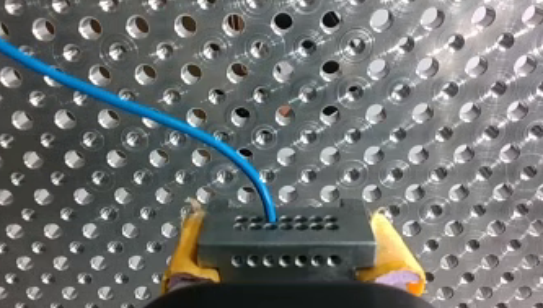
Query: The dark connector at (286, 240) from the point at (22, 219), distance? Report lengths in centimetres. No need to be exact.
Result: ~19 centimetres
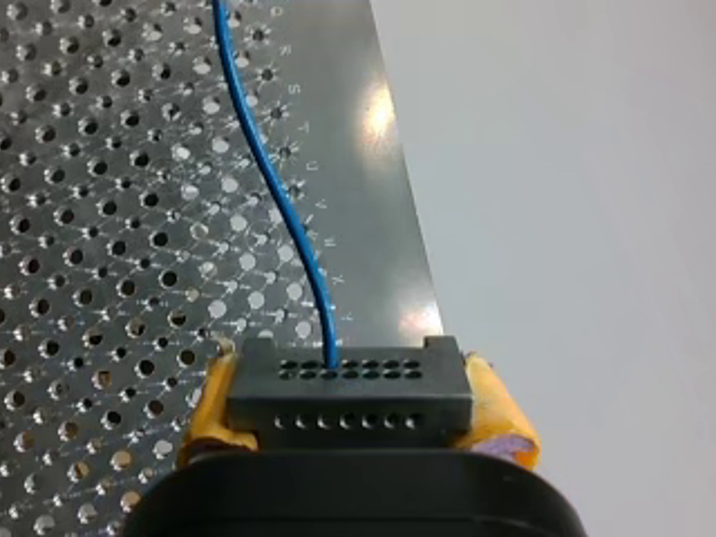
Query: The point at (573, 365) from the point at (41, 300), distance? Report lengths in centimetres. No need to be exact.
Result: ~28 centimetres
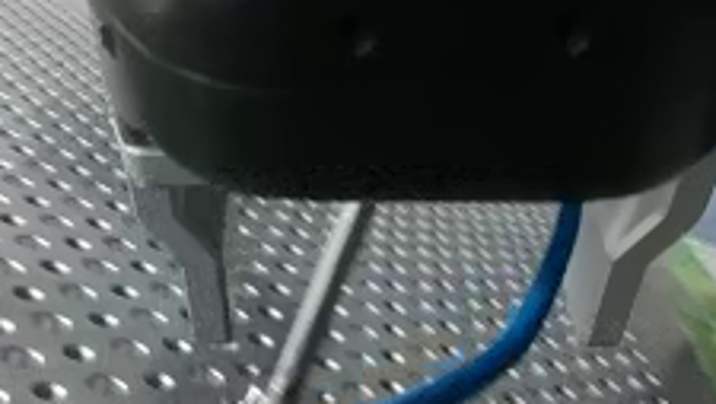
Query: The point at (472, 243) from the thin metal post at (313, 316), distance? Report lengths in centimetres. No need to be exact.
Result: ~21 centimetres
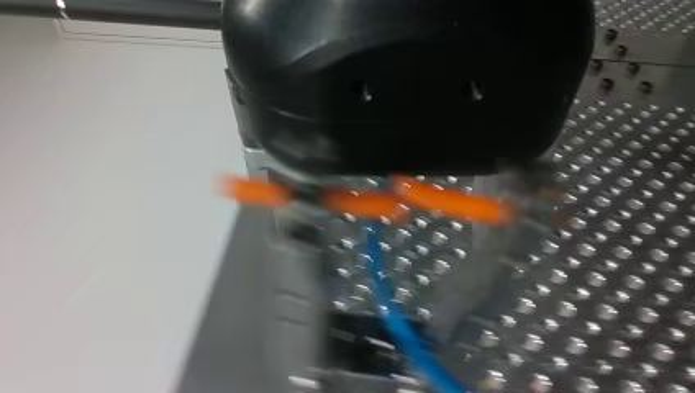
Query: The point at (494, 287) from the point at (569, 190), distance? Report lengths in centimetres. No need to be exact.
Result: ~10 centimetres
